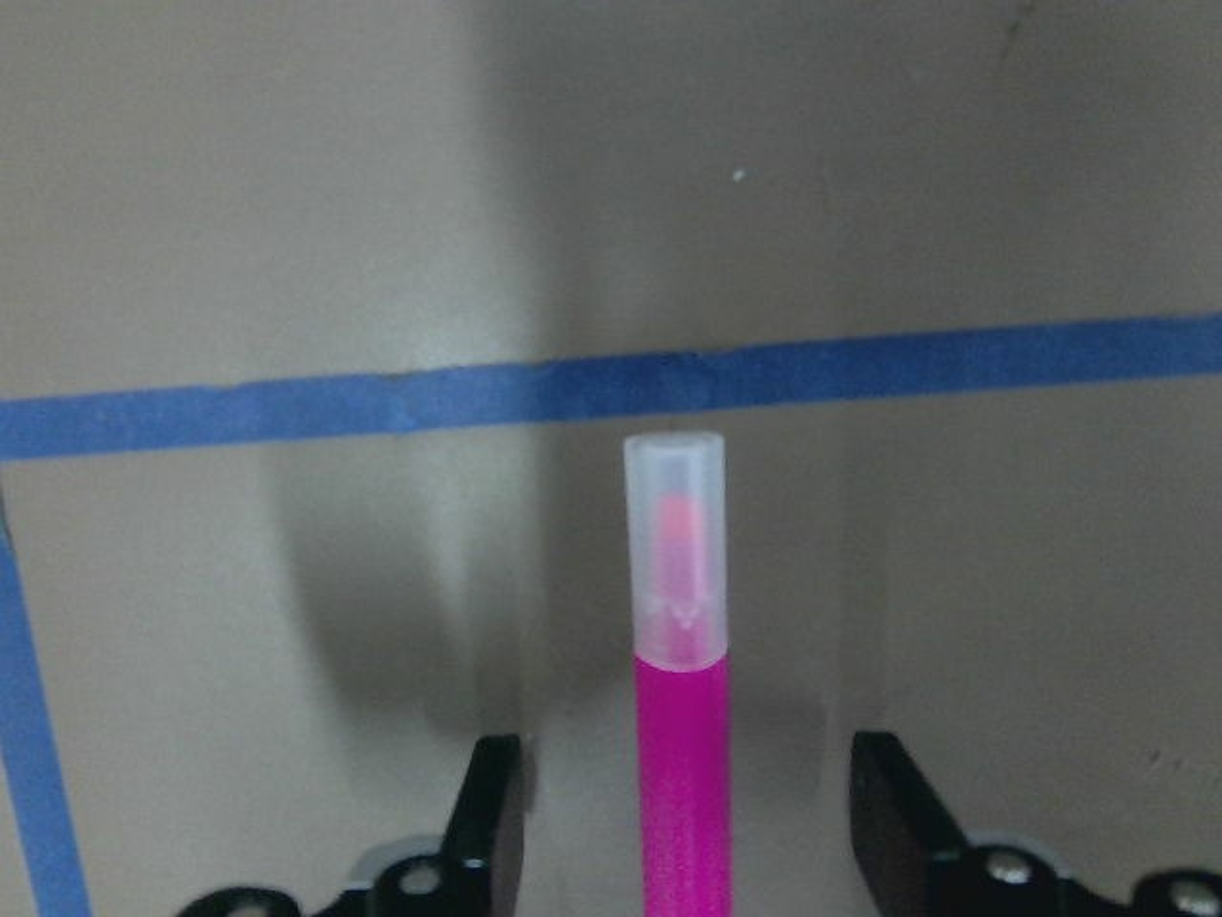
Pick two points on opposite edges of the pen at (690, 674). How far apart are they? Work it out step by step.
Physical span ≈ 1.5 cm
Endpoints: (636, 676), (726, 674)
Span in pixels = sqrt((726 - 636)^2 + (676 - 674)^2) = 90 px
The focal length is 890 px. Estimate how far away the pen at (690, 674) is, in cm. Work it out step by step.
Depth = focal length * physical span / span in pixels = 890 * 1.5 / 90 = 14.8 cm
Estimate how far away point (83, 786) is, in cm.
15.8
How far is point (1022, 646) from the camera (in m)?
0.154
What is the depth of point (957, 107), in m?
0.136
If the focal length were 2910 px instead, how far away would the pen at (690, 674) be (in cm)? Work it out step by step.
Depth = focal length * physical span / span in pixels = 2910 * 1.5 / 90 = 48.5 cm
